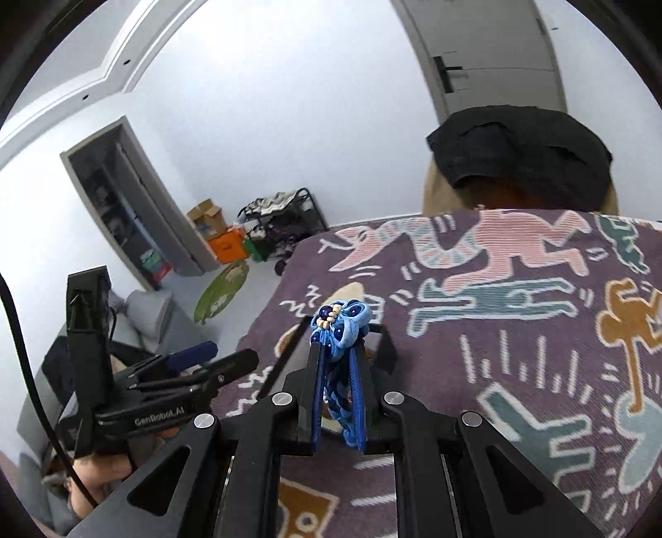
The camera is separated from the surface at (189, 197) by 2217 mm.
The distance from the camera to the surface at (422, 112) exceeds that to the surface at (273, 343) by 814 mm.
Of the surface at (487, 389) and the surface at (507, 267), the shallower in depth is the surface at (487, 389).
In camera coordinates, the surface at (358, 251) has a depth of 448 mm.
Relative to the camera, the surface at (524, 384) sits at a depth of 186 mm.
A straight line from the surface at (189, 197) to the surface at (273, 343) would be 2531 mm long.
